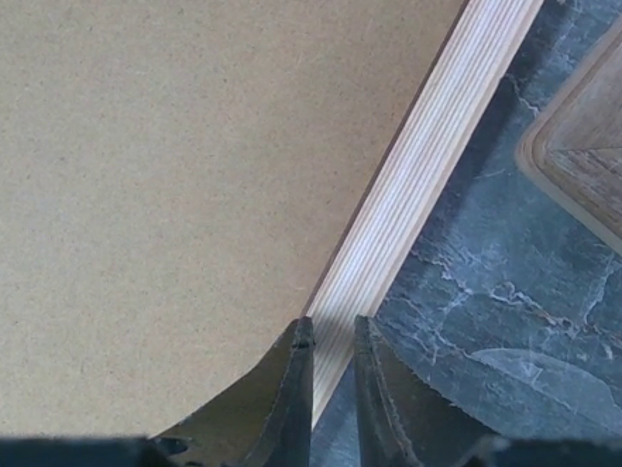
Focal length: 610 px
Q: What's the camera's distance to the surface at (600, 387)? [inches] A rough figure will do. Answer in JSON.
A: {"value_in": 7}
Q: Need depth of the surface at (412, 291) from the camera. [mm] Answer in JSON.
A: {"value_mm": 169}
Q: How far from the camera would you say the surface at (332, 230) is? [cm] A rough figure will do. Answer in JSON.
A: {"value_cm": 16}
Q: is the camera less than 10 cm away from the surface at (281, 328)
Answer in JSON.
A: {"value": false}
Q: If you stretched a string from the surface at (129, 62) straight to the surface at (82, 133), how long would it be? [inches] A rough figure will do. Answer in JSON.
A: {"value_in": 1}
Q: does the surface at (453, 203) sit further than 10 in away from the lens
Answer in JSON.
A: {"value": false}
